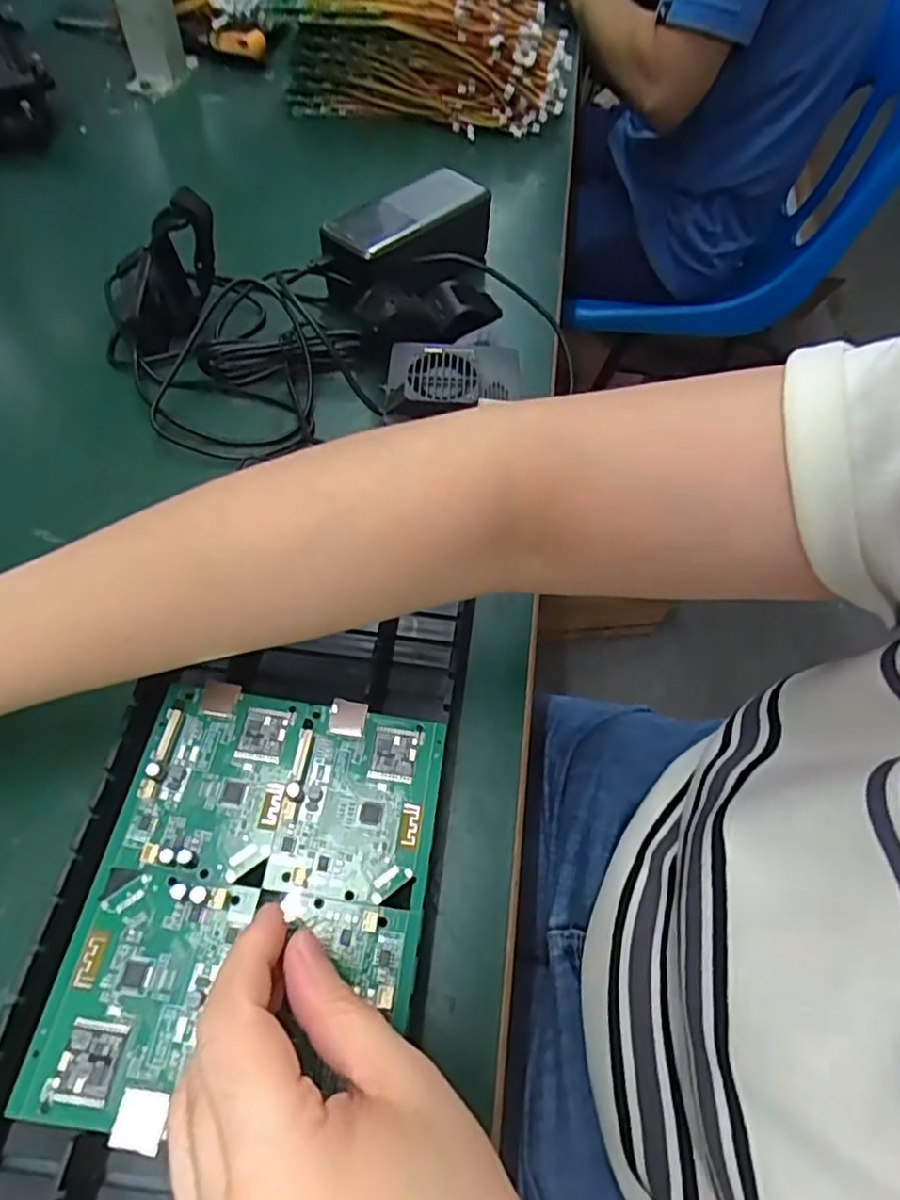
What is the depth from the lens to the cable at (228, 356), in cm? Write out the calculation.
Opposite edges: (186, 186), (188, 452)
Actual span across the line of sight ≈ 16.6 cm
Span in the image = √((188 - 186)² + (452 - 186)²) = 266 px
Focal length ≈ 640 px
Distance = focal length × actual span / span in the image = 640 × 16.6 / 266 = 39.9 cm
